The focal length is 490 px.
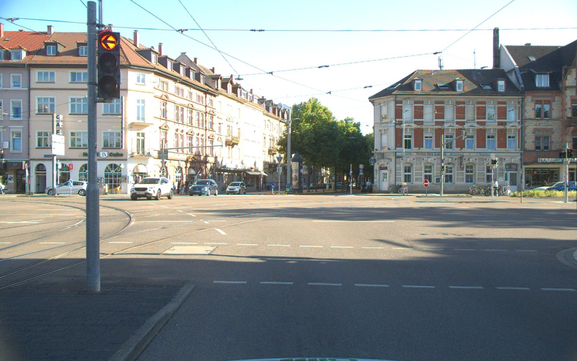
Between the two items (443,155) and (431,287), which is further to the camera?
(443,155)

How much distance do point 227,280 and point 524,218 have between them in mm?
14773

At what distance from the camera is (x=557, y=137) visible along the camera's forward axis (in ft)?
191

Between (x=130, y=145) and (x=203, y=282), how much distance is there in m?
53.5

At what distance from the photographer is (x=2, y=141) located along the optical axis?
56965 mm

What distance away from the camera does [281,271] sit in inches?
307

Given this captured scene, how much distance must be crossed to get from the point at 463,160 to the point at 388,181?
9232 millimetres

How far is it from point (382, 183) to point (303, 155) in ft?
56.2

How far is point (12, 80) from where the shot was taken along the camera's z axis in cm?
5694

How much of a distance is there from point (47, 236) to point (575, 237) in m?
13.6

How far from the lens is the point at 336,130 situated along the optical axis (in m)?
69.9

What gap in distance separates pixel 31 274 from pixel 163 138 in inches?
2216

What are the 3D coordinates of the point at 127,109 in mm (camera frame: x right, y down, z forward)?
(-19543, -7675, 57184)

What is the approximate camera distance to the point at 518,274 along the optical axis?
8.07 metres

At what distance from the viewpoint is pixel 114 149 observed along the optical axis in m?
57.1

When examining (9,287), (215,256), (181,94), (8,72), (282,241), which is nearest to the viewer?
(9,287)

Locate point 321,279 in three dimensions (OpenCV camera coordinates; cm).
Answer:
(42, 145, 726)

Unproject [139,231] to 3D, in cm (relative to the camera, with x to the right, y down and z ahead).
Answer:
(-414, 138, 1309)

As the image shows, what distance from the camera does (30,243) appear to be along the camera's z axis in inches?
416

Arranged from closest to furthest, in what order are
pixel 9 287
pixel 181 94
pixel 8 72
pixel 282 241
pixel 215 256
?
pixel 9 287
pixel 215 256
pixel 282 241
pixel 8 72
pixel 181 94

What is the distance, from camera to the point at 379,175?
59.6 m

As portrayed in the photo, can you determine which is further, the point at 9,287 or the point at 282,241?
the point at 282,241
